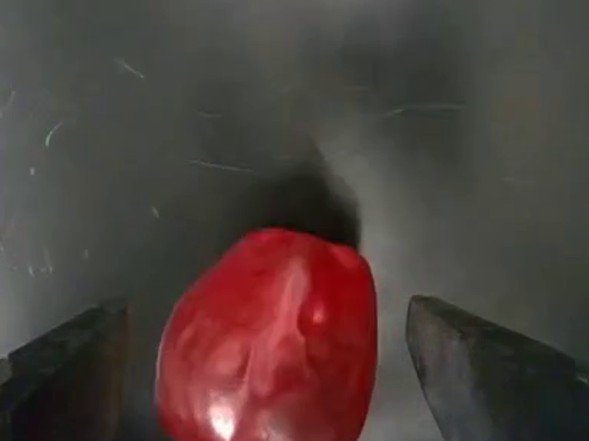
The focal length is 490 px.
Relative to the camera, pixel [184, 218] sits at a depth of 7.8 in.
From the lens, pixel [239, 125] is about 7.2 in away.
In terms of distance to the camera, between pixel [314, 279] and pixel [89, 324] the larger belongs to pixel [314, 279].
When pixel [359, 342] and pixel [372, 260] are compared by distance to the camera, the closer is pixel [359, 342].
